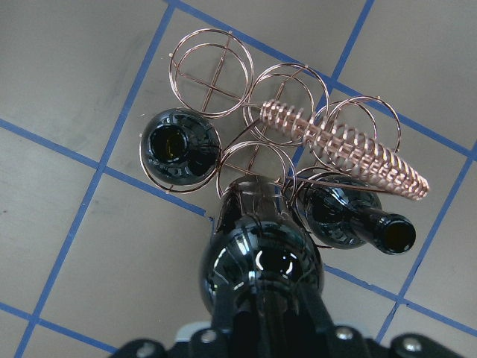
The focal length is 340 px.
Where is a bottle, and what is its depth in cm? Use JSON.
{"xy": [179, 153], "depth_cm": 22.2}
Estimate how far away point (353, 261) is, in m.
0.507
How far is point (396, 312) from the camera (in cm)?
52.2
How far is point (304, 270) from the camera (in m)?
0.185
